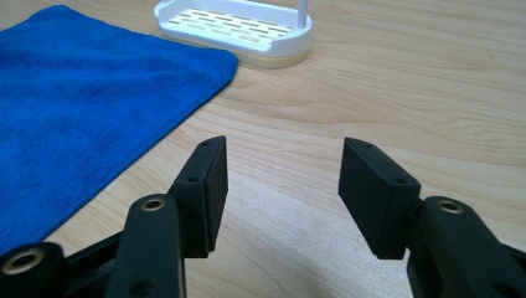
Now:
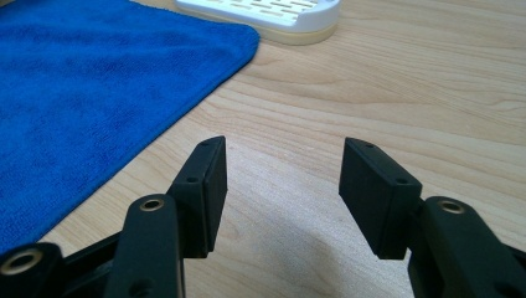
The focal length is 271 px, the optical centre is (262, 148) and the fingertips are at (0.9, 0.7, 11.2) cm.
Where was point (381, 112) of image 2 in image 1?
[347, 131]
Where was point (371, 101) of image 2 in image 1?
[339, 121]
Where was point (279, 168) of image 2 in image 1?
[249, 186]
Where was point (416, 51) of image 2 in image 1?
[382, 73]
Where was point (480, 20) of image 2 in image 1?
[443, 43]
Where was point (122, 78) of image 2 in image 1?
[107, 103]
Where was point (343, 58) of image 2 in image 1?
[314, 81]
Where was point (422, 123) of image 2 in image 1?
[384, 141]
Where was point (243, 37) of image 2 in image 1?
[223, 61]
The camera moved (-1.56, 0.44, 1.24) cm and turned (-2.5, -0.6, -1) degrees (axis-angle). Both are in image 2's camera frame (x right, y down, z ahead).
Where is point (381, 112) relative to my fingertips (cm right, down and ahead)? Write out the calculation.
Match in image 1: (347, 131)
Lens distortion: small
Corrected for the turn = (347, 131) rotated by (2.5, 0.6, 1) degrees = (351, 121)
Disparity in x = 351 - 381 = -30 px
Pixels from centre = 351 - 262 = 89 px
Depth = (focal length * move right - pixels from centre * move ahead) / disparity = (271 * (-1.56) - 89 * 1.24) / (-30) = (-422.76 - 110.36) / (-30) = -533.12 / (-30) = 17.8 cm
Right of the camera = (x - centre x) * depth / focal length = (381 - 262) * 17.8 / 271 = 7.8 cm
Down from the camera = (y - centre y) * depth / focal length = (112 - 148) * 17.8 / 271 = -2.4 cm
Offset = (right, down, depth) - fingertips = (7.8, -2.4, 17.8) - (0.9, 0.7, 11.2) = (6.9, -3.1, 6.6) cm
If I closed now, would that point be between the fingertips? no
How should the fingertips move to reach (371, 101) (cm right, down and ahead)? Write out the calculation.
Match in image 1: (339, 121)
Lens distortion: small
Corrected for the turn = (339, 121) rotated by (2.5, 0.6, 1) degrees = (343, 110)
Disparity in x = 343 - 371 = -28 px
Pixels from centre = 343 - 262 = 81 px
Depth = (focal length * move right - pixels from centre * move ahead) / disparity = (271 * (-1.56) - 81 * 1.24) / (-28) = (-422.76 - 100.44) / (-28) = -523.2 / (-28) = 18.7 cm
Right of the camera = (x - centre x) * depth / focal length = (371 - 262) * 18.7 / 271 = 7.5 cm
Down from the camera = (y - centre y) * depth / focal length = (101 - 148) * 18.7 / 271 = -3.2 cm
Offset = (right, down, depth) - fingertips = (7.5, -3.2, 18.7) - (0.9, 0.7, 11.2) = (6.6, -3.9, 7.5) cm
If I closed now, would that point be between the fingertips? no
